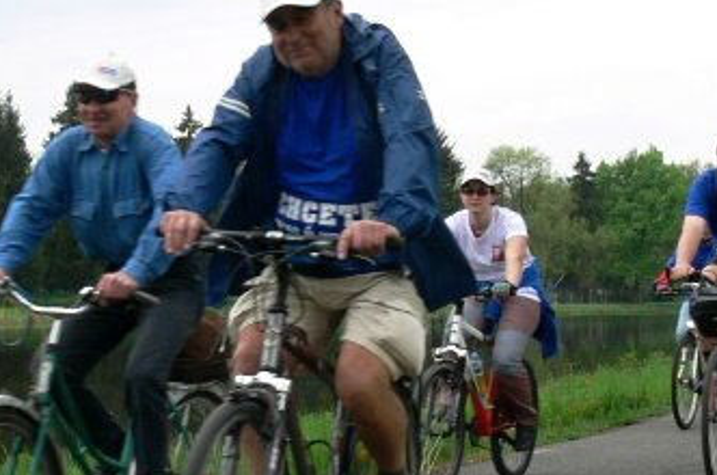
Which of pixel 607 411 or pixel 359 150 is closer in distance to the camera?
pixel 359 150

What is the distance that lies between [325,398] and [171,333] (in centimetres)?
82

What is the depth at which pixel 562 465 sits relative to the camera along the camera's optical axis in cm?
977

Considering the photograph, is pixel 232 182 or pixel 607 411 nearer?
pixel 232 182

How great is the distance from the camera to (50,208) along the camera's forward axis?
5.81 meters

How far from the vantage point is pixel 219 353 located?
5829 mm

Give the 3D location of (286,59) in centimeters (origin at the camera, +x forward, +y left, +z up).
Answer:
(452, 22, 53)

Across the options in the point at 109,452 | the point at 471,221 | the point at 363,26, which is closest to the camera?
the point at 363,26

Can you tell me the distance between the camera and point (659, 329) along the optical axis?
183 ft

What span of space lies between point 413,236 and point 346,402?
0.54 metres

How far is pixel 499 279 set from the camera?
31.5ft

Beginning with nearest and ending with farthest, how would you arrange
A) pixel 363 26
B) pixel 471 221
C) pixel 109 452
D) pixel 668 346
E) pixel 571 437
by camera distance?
pixel 363 26 → pixel 109 452 → pixel 471 221 → pixel 571 437 → pixel 668 346

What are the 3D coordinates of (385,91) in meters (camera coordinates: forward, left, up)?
(4.48, -0.08, 0.43)

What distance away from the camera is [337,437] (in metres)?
4.57

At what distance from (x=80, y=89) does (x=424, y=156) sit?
1.67 metres

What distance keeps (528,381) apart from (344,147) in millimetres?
4832

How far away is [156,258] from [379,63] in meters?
1.15

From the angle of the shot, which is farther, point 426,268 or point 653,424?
point 653,424

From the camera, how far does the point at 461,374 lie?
8.62 m

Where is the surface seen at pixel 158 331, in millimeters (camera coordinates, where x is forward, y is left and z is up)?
(5309, 712, -335)

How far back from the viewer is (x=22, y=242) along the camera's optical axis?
5705mm

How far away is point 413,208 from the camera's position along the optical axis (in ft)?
14.0

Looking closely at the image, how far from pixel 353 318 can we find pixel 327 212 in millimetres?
333
